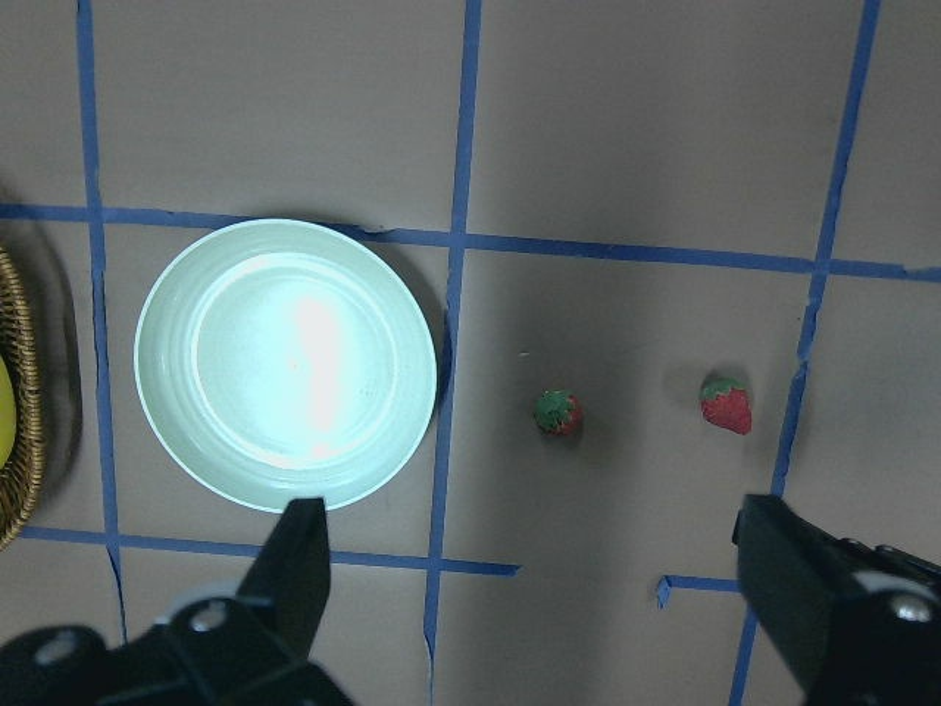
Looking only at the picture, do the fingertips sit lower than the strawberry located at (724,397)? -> Yes.
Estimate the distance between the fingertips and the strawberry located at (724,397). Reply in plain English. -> It measures 317 millimetres.
